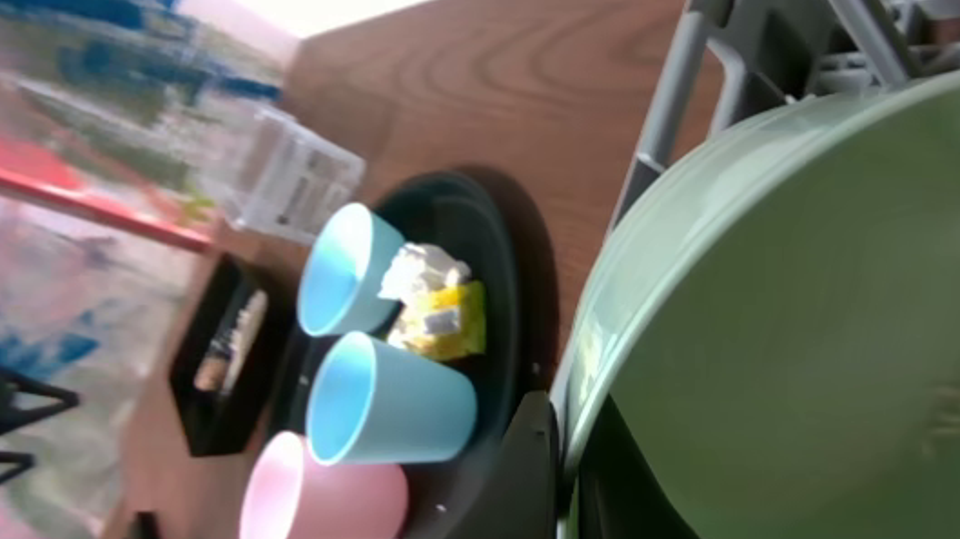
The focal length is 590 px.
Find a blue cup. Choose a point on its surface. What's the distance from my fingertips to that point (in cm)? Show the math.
Where the fingertips would meet: pixel (566, 438), depth ~ 9.5 cm
Blue cup: pixel (389, 400), depth ~ 33.0 cm
Ahead = object depth - fingertip depth = 33.0 - 9.5 = 23.5 cm
Right of the fingertips ~ -10.0 cm
Down from the fingertips ~ 6.5 cm
Straight-line distance = sqrt(ahead**2 + right**2 + down**2) = sqrt(23.5**2 + (-10.0)**2 + 6.5**2) = 26.4 cm
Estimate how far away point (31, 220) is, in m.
0.929
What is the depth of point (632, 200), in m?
0.222
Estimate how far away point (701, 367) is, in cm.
13.5
